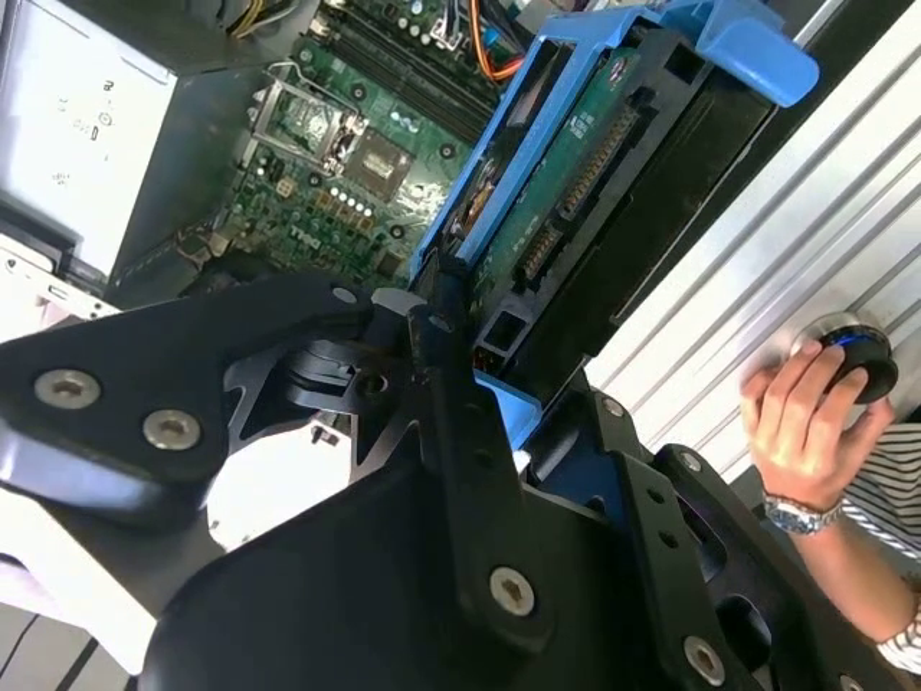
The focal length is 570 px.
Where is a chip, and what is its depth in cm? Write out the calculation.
Location: (379, 166)
Endpoints: (356, 151), (402, 180)
Apparent span = sqrt((402 - 356)^2 + (180 - 151)^2) = 54 px
Physical span: about 4.0 cm
Distance from the camera = focal length * physical span / apparent span = 570 * 4.0 / 54 = 42.2 cm
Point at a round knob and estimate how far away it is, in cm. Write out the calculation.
Location: (868, 349)
Endpoints: (823, 317), (880, 397)
Apparent span = sqrt((880 - 823)^2 + (397 - 317)^2) = 98 px
Physical span: about 7.5 cm
Distance from the camera = focal length * physical span / apparent span = 570 * 7.5 / 98 = 43.6 cm
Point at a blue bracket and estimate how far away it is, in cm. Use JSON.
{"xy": [737, 35], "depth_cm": 9.4}
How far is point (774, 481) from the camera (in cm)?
51.0
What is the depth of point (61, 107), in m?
0.290
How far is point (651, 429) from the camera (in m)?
0.550
